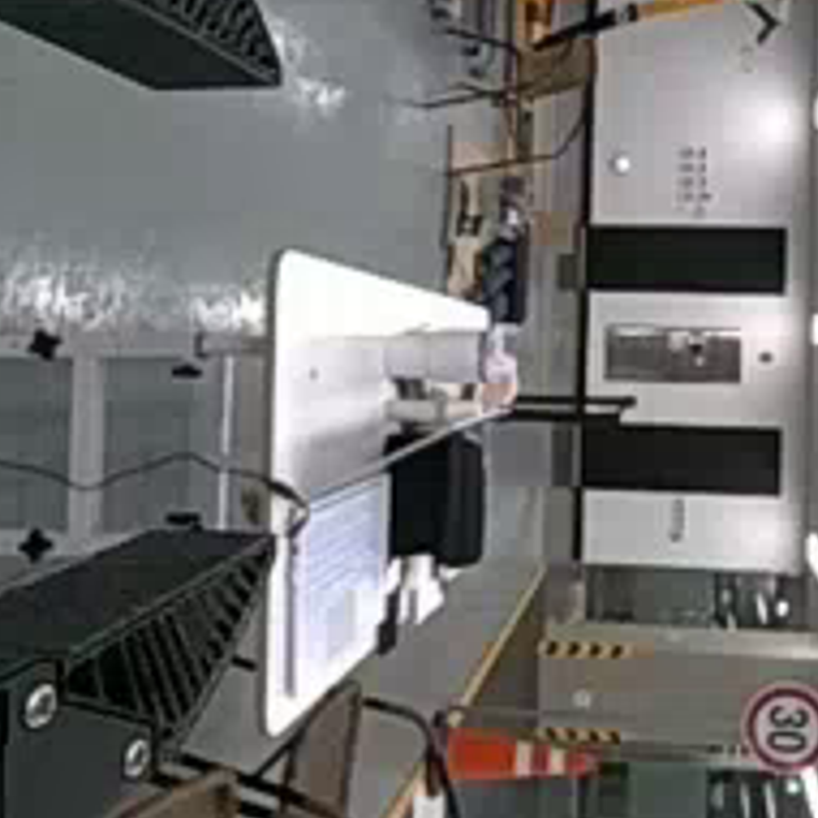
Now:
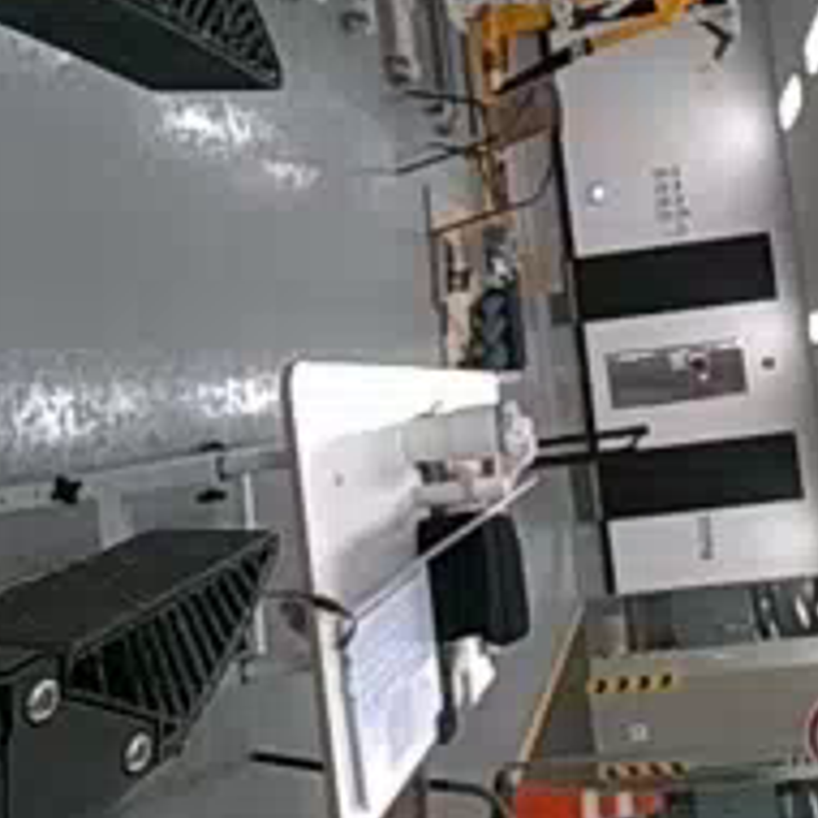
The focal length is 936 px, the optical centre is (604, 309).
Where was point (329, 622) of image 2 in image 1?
[283, 508]
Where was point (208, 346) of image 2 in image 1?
[206, 243]
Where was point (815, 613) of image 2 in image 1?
[774, 611]
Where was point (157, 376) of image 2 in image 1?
[154, 264]
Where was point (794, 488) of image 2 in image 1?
[772, 484]
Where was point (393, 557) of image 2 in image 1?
[358, 461]
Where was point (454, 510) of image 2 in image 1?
[424, 428]
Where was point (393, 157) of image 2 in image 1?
[423, 90]
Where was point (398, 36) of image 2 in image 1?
out of view
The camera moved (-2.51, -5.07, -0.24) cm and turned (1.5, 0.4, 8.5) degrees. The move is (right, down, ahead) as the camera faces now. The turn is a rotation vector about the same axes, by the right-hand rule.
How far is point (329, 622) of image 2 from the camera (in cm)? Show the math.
Same point in image 1: (283, 508)
Lens distortion: small
Corrected for the turn = (283, 508) rotated by (-1.5, -0.4, -8.5) degrees = (309, 580)
Shift in y = 580 - 622 = -42 px
Pixels from centre = 580 - 309 = 271 px
Depth = (focal length * move down - pixels from centre * move ahead) / shift = (936 * (-5.07) - 271 * (-0.24)) / (-42) = (-4745.52 - (-65.04)) / (-42) = -4680.48 / (-42) = 111.4 cm
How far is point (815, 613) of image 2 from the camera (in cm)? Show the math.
Same point in image 1: (774, 611)
Lens distortion: small
Corrected for the turn = (774, 611) rotated by (-1.5, -0.4, -8.5) degrees = (814, 609)
Shift in y = 609 - 613 = -4 px, too small to triangulate
Depth: about 790.2 cm
